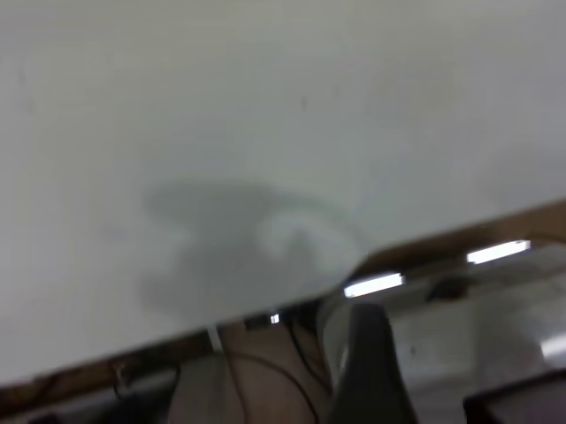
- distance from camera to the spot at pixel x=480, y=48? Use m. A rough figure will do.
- 0.44m.
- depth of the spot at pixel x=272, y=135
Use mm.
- 433mm.
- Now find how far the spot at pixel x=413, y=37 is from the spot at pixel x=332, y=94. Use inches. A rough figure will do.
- 3in.
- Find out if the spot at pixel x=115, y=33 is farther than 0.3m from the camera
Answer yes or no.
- Yes.
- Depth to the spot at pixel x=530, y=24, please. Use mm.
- 446mm.
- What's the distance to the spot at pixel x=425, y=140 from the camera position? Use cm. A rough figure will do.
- 44cm.
